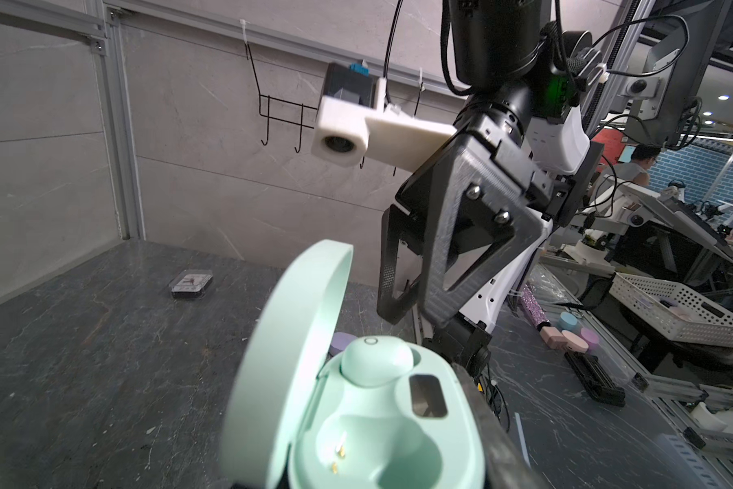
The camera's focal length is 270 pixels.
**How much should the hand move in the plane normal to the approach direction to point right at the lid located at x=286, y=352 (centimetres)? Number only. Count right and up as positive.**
(-2.0, +4.4)

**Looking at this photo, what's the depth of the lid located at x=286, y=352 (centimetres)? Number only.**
5.3

